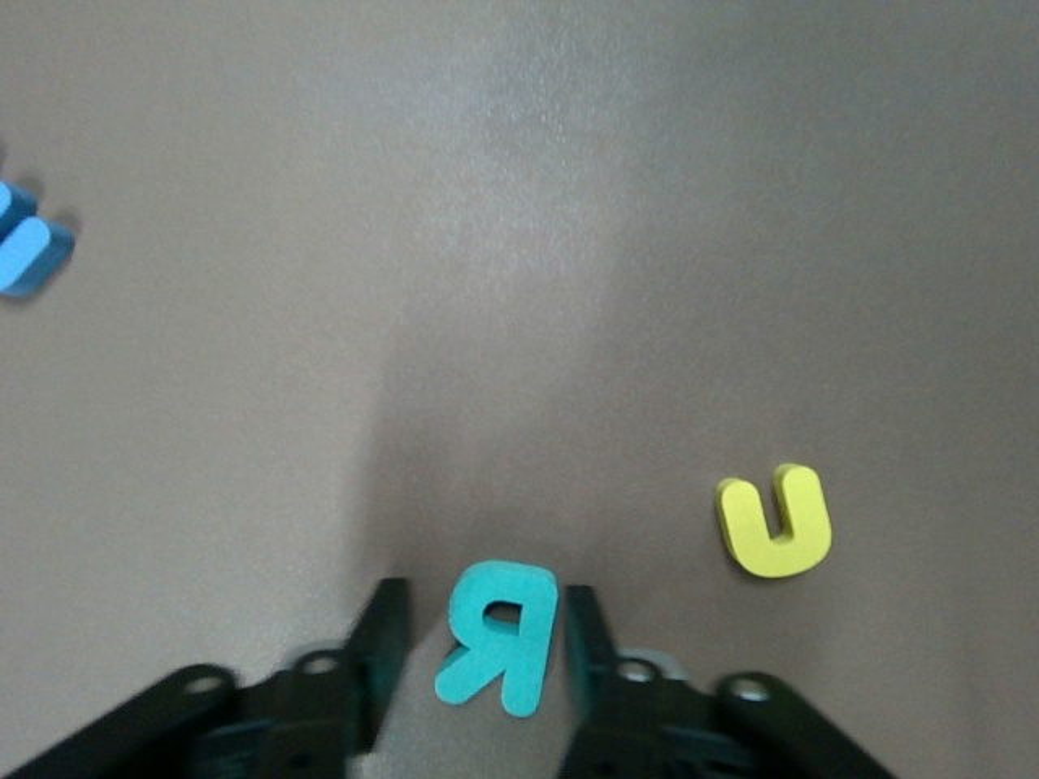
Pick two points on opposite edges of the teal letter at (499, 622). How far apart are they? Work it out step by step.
Physical span ≈ 2.9 cm
Opposite edges: (489, 681), (511, 563)
Span in the image = √((511 − 489)² + (681 − 563)²) = 120 px
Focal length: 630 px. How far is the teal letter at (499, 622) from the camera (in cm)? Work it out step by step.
Distance = focal length × physical span ÷ span in the image = 630 × 2.9 ÷ 120 = 15.2 cm
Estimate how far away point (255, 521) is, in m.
0.158
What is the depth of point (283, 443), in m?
0.158
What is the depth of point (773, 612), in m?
0.153
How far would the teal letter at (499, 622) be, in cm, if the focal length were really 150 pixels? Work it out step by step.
Distance = focal length × physical span ÷ span in the image = 150 × 2.9 ÷ 120 = 3.6 cm
